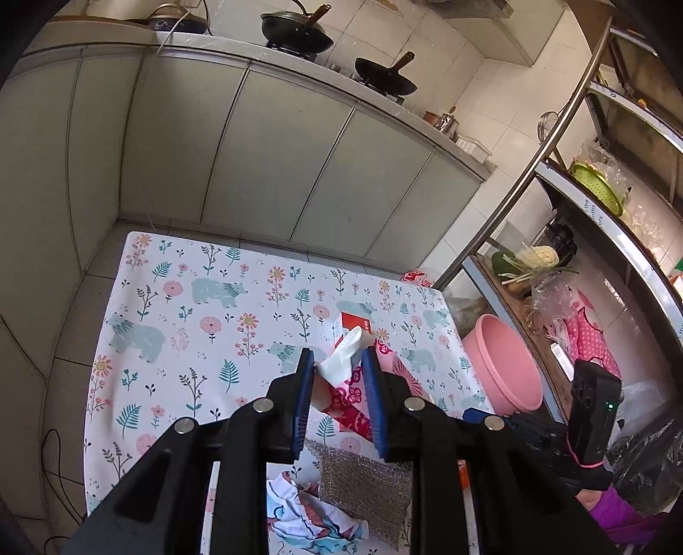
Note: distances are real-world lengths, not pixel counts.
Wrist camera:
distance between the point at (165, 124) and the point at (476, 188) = 138.7 cm
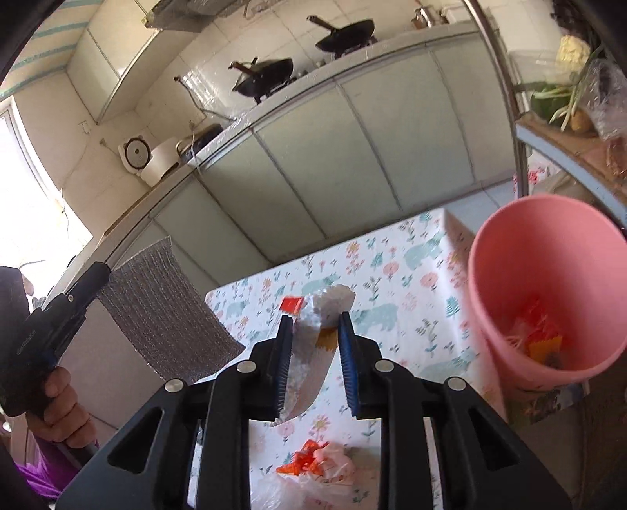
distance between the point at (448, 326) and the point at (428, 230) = 14.9 cm
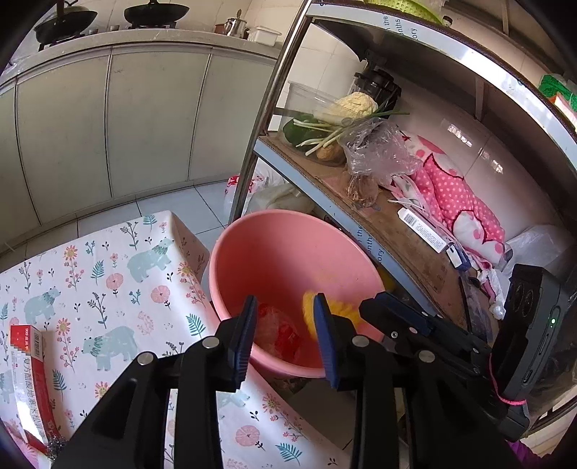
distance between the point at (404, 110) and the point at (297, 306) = 68.2 cm
